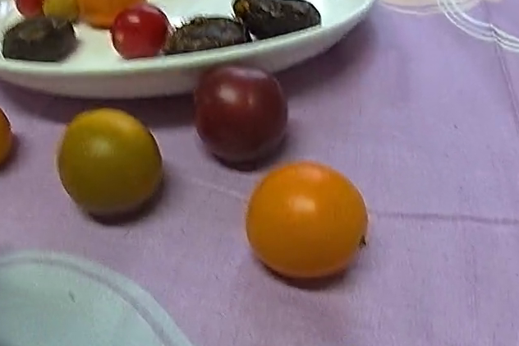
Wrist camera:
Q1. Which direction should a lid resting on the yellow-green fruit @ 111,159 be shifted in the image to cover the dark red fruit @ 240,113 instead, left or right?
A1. right

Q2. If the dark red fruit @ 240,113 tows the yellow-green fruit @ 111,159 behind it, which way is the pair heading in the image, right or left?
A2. right

